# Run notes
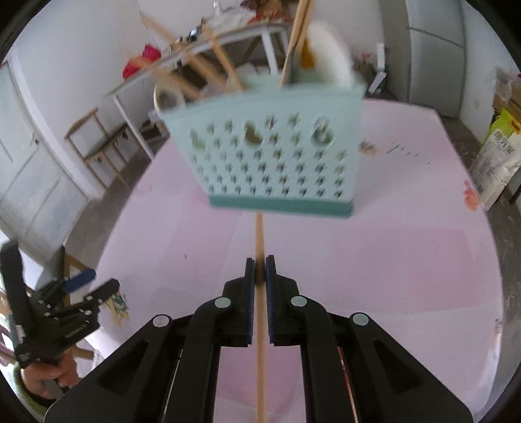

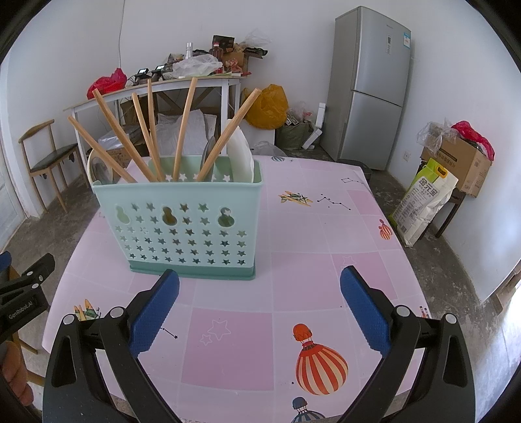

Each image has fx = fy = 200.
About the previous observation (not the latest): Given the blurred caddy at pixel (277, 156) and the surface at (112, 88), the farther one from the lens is the surface at (112, 88).
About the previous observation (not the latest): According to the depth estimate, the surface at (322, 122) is 13.3 cm from the camera.
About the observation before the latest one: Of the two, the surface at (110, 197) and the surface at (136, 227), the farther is the surface at (110, 197).
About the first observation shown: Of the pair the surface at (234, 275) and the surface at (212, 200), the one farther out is the surface at (212, 200).
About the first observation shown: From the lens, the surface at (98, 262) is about 91.8 cm away.
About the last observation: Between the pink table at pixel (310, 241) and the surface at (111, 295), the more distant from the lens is the pink table at pixel (310, 241).
